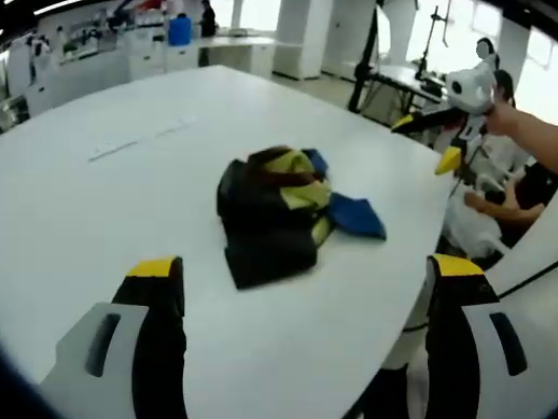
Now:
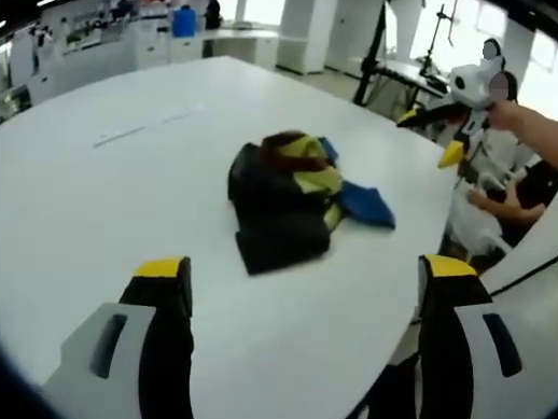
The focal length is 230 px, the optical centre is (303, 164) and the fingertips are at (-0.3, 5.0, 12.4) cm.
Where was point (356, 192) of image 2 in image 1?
[345, 204]
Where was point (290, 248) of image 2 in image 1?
[277, 263]
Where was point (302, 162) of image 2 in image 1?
[288, 177]
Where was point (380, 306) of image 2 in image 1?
[370, 318]
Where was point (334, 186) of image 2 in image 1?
[321, 201]
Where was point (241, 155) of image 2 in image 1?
[228, 172]
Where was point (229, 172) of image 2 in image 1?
[218, 189]
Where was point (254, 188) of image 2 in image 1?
[241, 205]
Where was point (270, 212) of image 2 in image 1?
[257, 229]
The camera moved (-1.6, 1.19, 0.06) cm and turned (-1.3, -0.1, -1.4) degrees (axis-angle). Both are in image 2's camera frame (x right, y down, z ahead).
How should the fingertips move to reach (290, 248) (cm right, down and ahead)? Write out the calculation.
In image 1: (277, 263)
Lens distortion: too large to triangulate
Depth by eye: about 24.1 cm
Right of the camera: about -1.4 cm
Down from the camera: about 9.3 cm
Offset = (right, down, depth) - fingertips = (-1.4, 9.3, 24.1) - (-0.3, 5.0, 12.4) = (-1.1, 4.3, 11.7) cm
Between the fingers? no
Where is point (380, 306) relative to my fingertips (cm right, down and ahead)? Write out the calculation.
In image 1: (370, 318)
Lens distortion: too large to triangulate
Depth by eye: about 20.8 cm
Right of the camera: about 8.6 cm
Down from the camera: about 15.8 cm
Offset = (right, down, depth) - fingertips = (8.6, 15.8, 20.8) - (-0.3, 5.0, 12.4) = (8.9, 10.8, 8.4) cm
Between the fingers? no
